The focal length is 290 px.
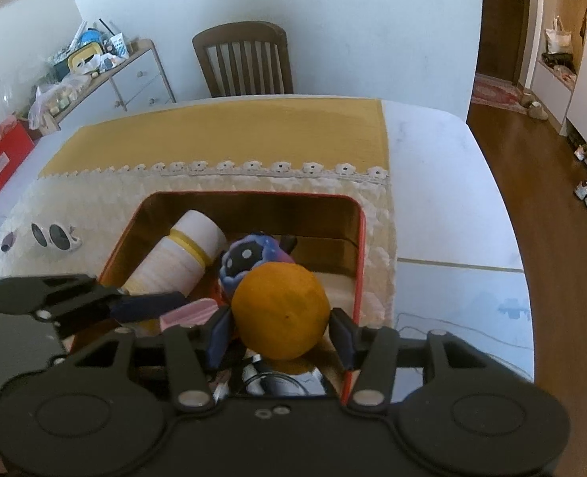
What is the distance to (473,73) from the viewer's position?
0.836 m

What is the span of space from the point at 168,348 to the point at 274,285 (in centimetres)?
5.6

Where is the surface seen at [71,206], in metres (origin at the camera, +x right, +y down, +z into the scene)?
(-0.332, -0.051, 0.352)

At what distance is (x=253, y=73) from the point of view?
0.988 meters

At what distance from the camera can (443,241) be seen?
24.2 cm

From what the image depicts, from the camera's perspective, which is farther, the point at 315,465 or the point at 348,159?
the point at 348,159

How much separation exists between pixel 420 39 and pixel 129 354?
1.148m

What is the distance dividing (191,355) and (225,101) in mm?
462

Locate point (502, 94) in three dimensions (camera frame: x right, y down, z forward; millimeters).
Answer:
(1746, -1199, 1786)

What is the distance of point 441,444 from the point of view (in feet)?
0.128

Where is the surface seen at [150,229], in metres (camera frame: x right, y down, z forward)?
(-0.126, -0.009, 0.239)

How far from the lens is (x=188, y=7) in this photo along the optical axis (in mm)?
816

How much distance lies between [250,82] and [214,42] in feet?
0.733

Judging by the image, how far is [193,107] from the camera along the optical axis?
1.494ft

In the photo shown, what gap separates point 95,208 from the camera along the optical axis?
1.103 feet

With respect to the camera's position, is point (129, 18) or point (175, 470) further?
point (129, 18)

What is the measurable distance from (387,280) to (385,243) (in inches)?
1.44

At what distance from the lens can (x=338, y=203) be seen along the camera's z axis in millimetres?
204

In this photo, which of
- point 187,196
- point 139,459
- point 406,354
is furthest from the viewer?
point 187,196

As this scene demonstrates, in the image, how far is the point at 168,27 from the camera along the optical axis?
2.915ft

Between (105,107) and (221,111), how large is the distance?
693mm

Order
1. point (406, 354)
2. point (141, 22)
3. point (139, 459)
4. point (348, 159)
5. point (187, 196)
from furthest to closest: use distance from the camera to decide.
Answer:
point (141, 22), point (348, 159), point (187, 196), point (406, 354), point (139, 459)

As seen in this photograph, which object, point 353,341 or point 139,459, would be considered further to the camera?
point 353,341
